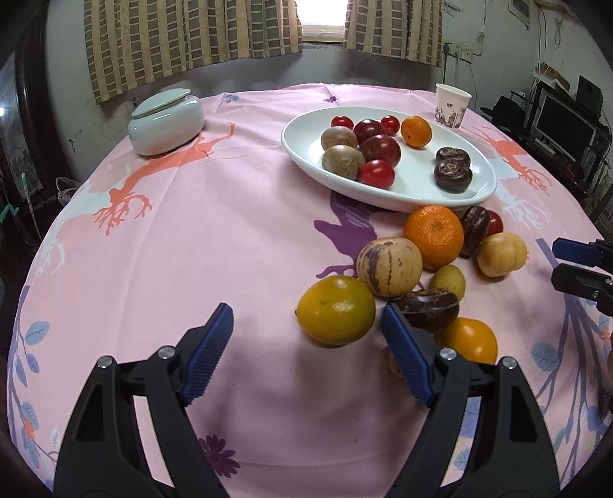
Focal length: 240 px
### the depth at the yellow-orange fruit at <336, 309>, in inches? Answer in a sentence.
The yellow-orange fruit at <336, 309> lies at roughly 4.4in from the camera.

### Please determine how far apart point <261, 94> and the paper cup at <452, 104> are. Answer in inches. Answer in a sentence.
The 3D distance between point <261, 94> and the paper cup at <452, 104> comes to 16.0in.

### Tell me if the paper cup at <452, 104> is farther away than the striped tan fruit at <389, 266>.
Yep

### Along the optical axis, what's the offset from the mandarin at <433, 236> to point <320, 263>, in inches? Answer in a sentence.
Along the depth axis, point <320, 263> lies beyond the mandarin at <433, 236> by 1.1in.

### Estimate how far from the lens the lidded white ceramic jar at <167, 120> is. Answer in inches. Answer in a sentence.
From where the picture was taken, the lidded white ceramic jar at <167, 120> is about 10.7in away.

### Find the distance between the white oval plate at <383, 199> and the camera. Answer in inches. Answer in a sentence.
In this image, the depth of the white oval plate at <383, 199> is roughly 6.5in.

